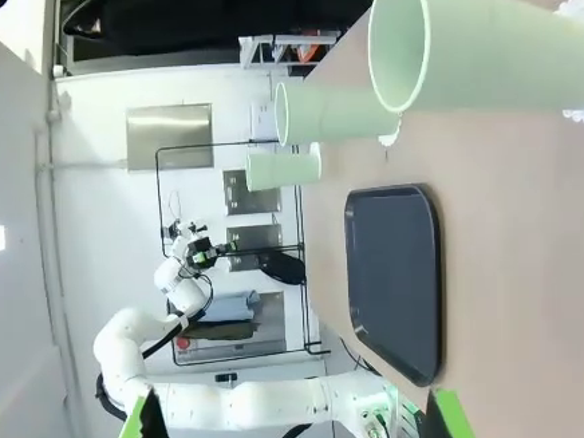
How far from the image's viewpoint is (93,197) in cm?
425.2

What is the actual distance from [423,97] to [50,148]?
4604 mm

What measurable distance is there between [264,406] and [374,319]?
387mm

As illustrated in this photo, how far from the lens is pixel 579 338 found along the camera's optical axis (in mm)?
327

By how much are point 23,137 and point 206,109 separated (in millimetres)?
1673

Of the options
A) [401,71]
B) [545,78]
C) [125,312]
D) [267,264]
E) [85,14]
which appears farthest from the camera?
[267,264]

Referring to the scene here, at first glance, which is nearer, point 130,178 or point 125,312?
point 125,312

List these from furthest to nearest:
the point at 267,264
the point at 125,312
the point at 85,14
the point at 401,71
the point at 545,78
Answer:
the point at 267,264 → the point at 85,14 → the point at 125,312 → the point at 401,71 → the point at 545,78

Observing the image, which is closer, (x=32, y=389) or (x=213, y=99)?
(x=32, y=389)

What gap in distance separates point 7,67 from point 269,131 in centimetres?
238.1

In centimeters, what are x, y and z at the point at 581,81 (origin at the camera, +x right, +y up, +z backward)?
(18.8, 9.4, -27.0)

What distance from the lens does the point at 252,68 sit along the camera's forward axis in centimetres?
448.7

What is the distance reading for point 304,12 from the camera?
2402 mm

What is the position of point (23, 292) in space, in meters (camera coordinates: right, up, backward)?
(-2.111, -0.535, -3.391)

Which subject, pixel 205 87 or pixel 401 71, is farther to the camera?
pixel 205 87

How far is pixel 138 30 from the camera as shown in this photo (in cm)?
229.1

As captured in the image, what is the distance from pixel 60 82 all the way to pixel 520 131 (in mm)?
4684

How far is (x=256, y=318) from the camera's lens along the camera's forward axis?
439.0 centimetres

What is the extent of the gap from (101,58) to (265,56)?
1793mm

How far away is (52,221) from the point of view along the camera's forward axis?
4110 millimetres

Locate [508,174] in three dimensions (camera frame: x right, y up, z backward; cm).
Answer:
(19.8, 4.4, -41.7)

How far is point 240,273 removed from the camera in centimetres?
442.0

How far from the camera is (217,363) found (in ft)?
14.34
